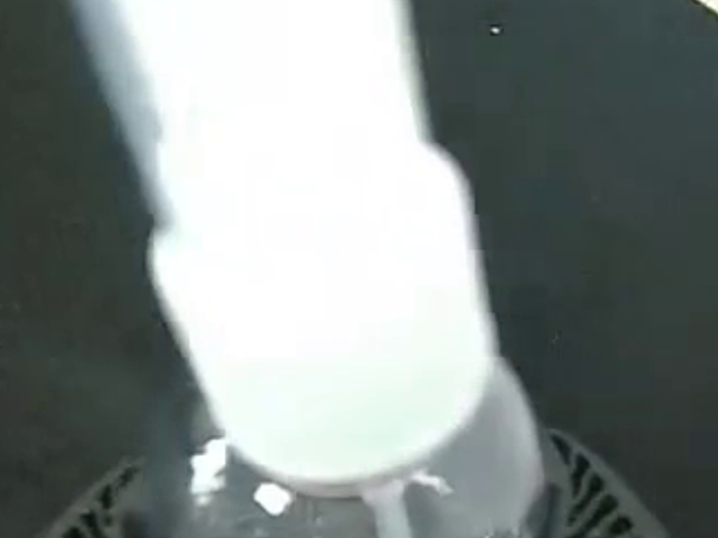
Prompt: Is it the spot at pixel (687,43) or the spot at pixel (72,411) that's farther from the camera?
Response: The spot at pixel (687,43).

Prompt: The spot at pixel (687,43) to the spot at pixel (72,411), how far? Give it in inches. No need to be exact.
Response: About 7 in.

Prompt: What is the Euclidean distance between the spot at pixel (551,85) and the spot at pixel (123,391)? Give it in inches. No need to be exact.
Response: About 5 in.

